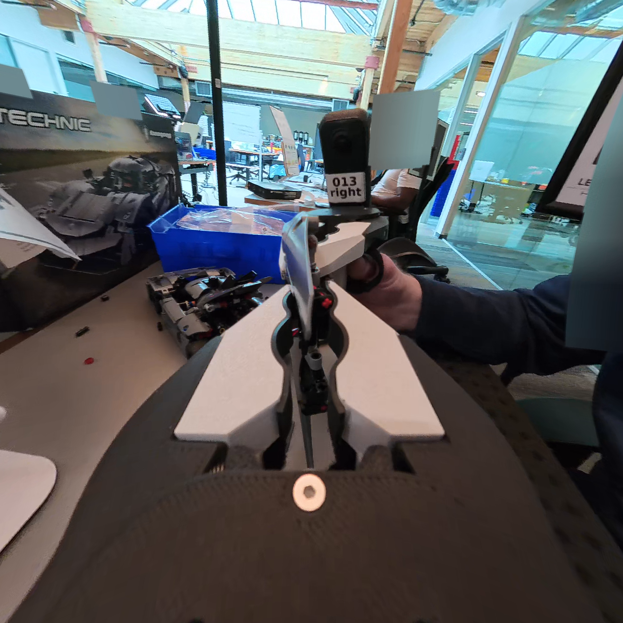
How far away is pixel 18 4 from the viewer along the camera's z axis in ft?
15.172

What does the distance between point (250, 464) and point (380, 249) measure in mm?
527

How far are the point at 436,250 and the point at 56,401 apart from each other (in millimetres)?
3873

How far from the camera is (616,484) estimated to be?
0.825 ft

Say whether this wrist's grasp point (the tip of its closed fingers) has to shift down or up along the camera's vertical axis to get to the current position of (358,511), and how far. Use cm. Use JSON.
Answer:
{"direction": "down", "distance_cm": 5.1}

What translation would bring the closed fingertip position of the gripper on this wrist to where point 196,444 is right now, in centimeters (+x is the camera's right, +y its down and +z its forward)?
(-2.7, 4.7, -9.0)

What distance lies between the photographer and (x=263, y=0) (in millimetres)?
4730

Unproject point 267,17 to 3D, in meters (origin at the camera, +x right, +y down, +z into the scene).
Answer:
(-0.830, -5.592, 4.970)

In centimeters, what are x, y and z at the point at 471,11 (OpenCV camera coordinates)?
(201.2, -377.7, 329.1)

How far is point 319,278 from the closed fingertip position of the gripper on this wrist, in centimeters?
1.4

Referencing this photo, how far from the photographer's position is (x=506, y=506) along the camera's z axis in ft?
0.167

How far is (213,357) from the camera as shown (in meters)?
0.085

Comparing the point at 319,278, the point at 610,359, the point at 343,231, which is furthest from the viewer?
the point at 610,359

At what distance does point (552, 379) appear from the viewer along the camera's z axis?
59.77 inches

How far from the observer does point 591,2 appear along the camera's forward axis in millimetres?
2529

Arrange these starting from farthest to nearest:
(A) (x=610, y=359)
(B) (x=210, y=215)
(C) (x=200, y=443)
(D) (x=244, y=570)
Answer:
(B) (x=210, y=215) > (A) (x=610, y=359) > (C) (x=200, y=443) > (D) (x=244, y=570)

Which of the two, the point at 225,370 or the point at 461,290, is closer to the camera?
the point at 225,370

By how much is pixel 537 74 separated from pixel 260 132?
12.949 feet

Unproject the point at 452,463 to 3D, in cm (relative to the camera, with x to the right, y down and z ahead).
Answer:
(3.1, 3.3, 5.7)

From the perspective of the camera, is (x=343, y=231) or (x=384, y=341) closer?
(x=384, y=341)

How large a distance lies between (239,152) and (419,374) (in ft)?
19.482

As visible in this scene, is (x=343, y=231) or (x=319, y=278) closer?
(x=319, y=278)

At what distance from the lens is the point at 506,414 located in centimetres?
28.4

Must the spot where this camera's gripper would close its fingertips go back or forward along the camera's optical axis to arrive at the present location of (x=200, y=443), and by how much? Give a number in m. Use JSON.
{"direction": "back", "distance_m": 0.090}

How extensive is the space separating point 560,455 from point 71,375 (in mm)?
687

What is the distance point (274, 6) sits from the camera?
15.877 feet

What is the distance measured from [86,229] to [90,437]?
311mm
